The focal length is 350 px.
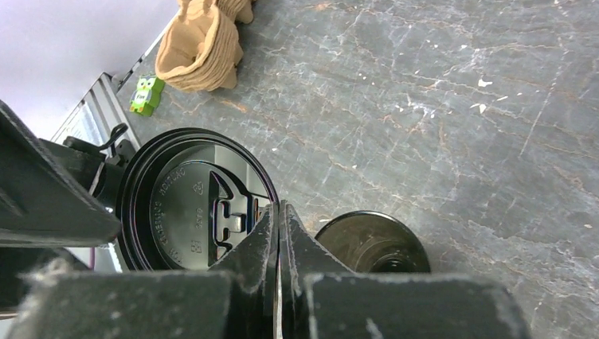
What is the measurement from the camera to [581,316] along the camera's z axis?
24.7cm

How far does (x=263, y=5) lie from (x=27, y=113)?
1.684 feet

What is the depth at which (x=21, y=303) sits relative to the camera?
0.590 ft

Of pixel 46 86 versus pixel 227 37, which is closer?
pixel 227 37

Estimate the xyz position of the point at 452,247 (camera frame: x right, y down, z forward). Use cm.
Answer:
(13.0, 6.6, 29.7)

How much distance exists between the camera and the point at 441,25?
14.30 inches

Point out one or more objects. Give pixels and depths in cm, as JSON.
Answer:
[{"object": "open cup", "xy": [374, 243], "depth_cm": 28.6}]

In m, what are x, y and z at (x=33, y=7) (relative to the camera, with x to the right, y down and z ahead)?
(-0.439, -0.267, 0.543)

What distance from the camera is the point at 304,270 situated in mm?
78

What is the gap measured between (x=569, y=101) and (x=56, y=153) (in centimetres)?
51.6

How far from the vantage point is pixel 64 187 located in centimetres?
14.7

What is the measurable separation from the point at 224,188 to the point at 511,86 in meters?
0.280

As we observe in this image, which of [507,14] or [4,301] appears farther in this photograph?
[507,14]

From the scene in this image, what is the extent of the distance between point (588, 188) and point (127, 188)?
321mm

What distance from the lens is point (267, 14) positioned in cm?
49.7

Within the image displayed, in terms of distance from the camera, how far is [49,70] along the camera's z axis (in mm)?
616

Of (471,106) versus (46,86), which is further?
(46,86)

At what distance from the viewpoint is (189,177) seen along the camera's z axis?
179 mm
